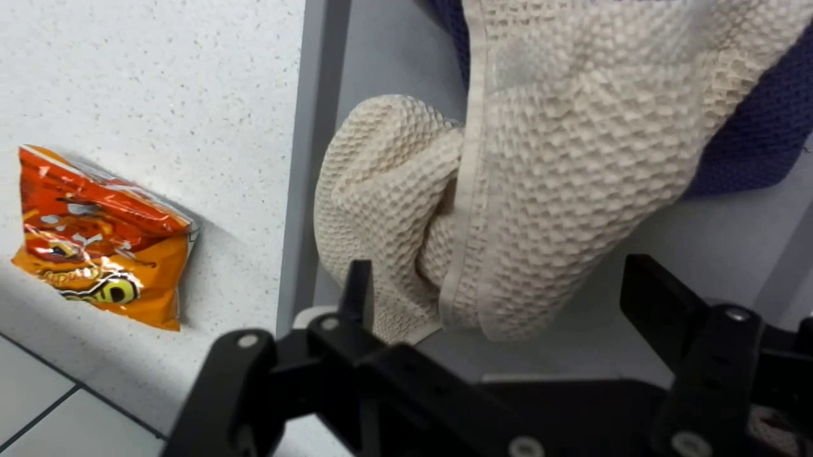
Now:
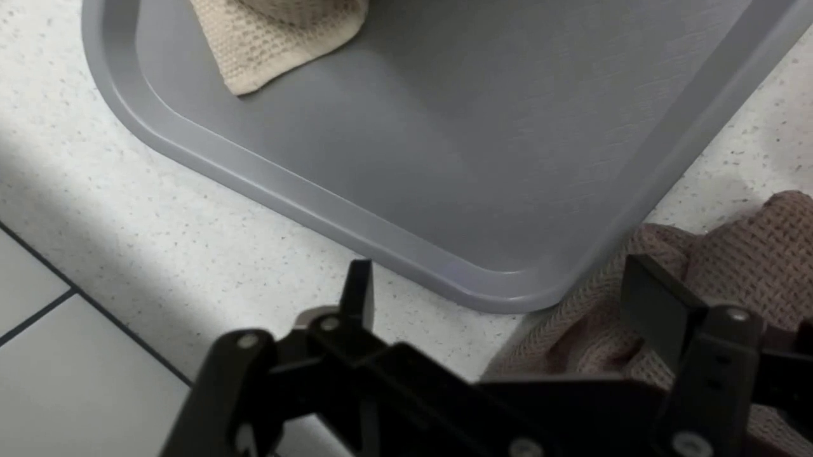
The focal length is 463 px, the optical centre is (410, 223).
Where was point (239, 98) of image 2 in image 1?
hidden
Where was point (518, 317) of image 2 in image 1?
out of view
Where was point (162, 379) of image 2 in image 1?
out of view
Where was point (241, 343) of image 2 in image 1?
on the gripper
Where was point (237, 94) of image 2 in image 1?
hidden
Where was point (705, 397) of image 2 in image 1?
on the gripper
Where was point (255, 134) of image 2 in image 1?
hidden
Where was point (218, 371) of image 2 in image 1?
on the gripper
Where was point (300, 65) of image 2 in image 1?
[438, 330]
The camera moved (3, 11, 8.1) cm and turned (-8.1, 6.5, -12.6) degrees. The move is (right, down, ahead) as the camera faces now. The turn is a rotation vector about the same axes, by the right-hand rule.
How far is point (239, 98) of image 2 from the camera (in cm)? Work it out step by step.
In image 1: hidden, so can't triangulate
Estimated depth ≈ 26.1 cm
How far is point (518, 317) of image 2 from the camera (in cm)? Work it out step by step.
In image 1: out of view, so can't triangulate
Estimated depth ≈ 29.7 cm
